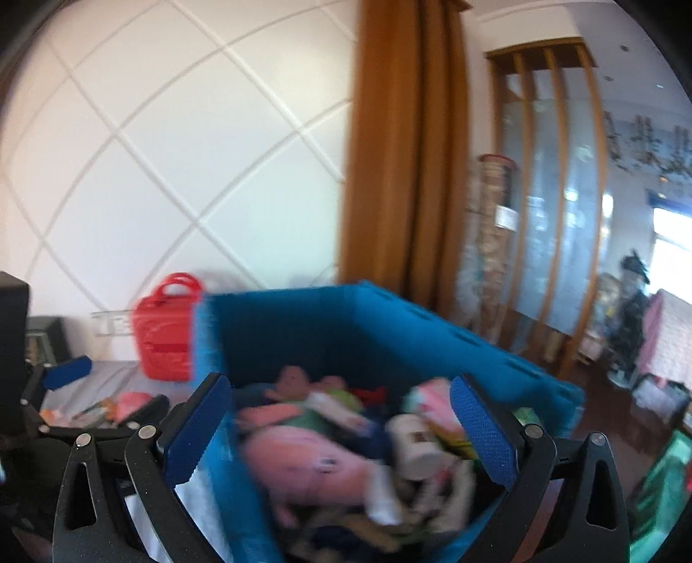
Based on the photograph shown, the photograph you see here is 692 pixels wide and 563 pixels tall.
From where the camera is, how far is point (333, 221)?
85.1 cm

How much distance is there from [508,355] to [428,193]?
63.0cm

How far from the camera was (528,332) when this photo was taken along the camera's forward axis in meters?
1.129

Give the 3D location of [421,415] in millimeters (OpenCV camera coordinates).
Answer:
(95, 142, 283)

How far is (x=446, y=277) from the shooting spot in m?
0.938

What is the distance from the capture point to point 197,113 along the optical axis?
1.858ft

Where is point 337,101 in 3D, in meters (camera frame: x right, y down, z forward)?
(-0.010, -0.644, 0.724)

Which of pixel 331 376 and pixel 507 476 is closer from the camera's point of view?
pixel 507 476

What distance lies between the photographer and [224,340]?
53.7cm

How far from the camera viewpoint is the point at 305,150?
0.742 m

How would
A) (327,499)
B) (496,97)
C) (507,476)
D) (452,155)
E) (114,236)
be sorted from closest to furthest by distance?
(507,476)
(327,499)
(114,236)
(452,155)
(496,97)

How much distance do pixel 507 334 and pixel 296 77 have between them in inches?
57.95

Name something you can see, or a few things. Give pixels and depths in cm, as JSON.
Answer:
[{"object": "pink plush toy", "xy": [302, 467], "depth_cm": 18.7}, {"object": "white cylinder container", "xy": [414, 441], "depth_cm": 23.9}]

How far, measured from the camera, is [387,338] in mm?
553

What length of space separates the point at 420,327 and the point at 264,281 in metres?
0.525

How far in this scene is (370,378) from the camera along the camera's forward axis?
1.969 ft

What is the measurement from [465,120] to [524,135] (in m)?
0.525

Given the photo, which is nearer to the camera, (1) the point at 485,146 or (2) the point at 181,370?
(2) the point at 181,370
